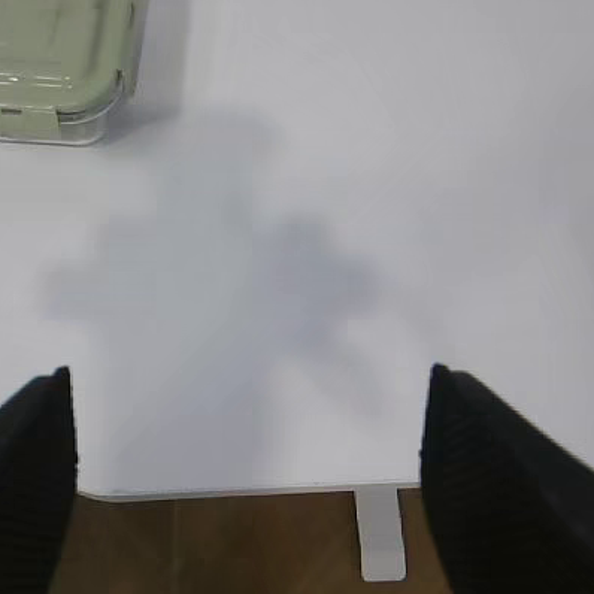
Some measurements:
Measured along the approach axis, the fingertips are short of the lunch box at x=39, y=35 by 12.1in.
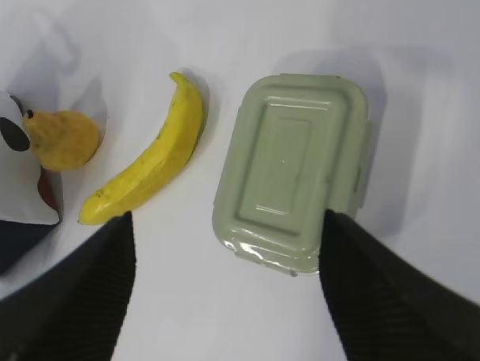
Measured along the approach axis, the fingertips are short of the lunch box at x=292, y=171 by 5.8in.
